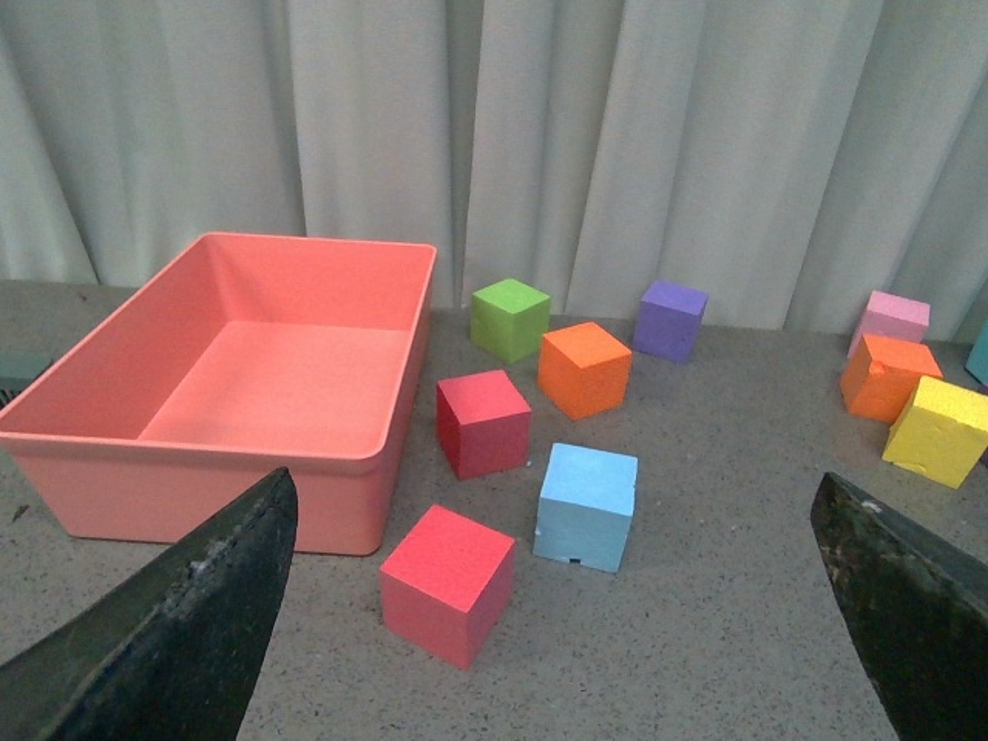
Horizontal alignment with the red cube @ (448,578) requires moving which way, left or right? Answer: For the red cube @ (448,578), it's left.
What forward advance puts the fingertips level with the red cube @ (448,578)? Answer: Something like 16.8 centimetres.
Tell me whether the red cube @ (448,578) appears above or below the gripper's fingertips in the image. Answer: In the image, the red cube @ (448,578) is below the gripper's fingertips.
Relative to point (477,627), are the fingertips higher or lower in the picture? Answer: The fingertips are higher in the picture.
